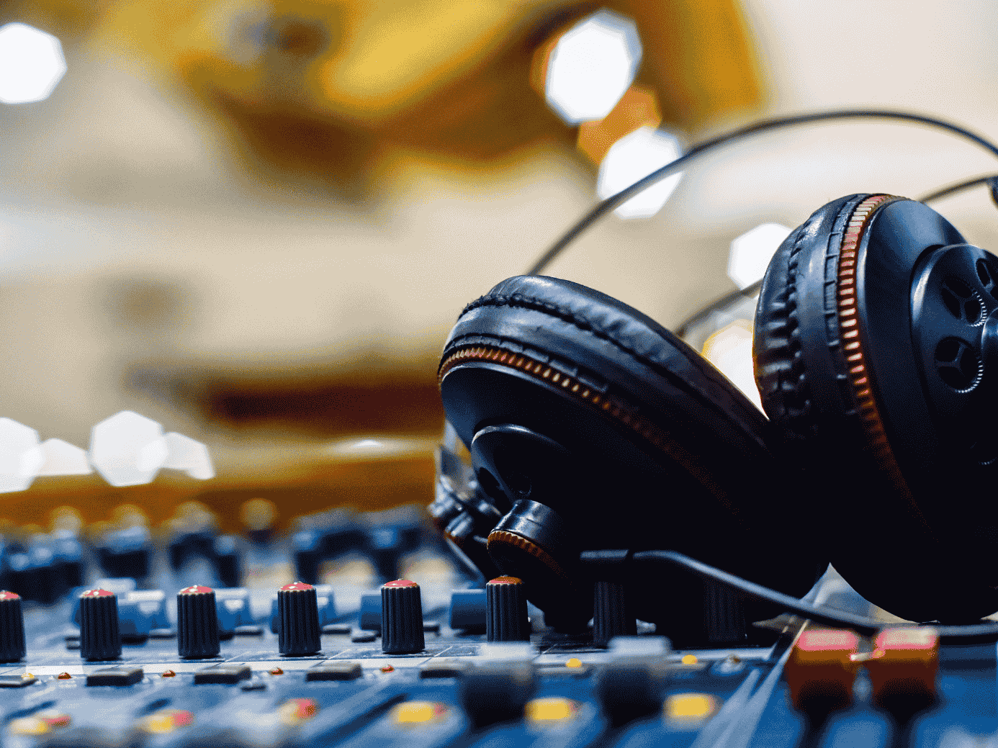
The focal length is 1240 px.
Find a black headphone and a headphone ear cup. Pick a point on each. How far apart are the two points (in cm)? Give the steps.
Black headphone: at (829, 444), depth ≈ 28.2 cm
Headphone ear cup: at (878, 417), depth ≈ 27.6 cm
Difference in the image plane ≈ 1.1 cm
Depth difference = 28.2 − 27.6 = 0.6 cm
Straight-line distance = √(difference in the image plane² + depth difference²) = √(1.1² + 0.6²) = 1.3 cm
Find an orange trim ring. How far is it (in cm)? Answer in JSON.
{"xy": [855, 345], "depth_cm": 27.7}
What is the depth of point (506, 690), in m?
0.240
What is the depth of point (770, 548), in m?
0.300
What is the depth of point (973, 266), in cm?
31.0
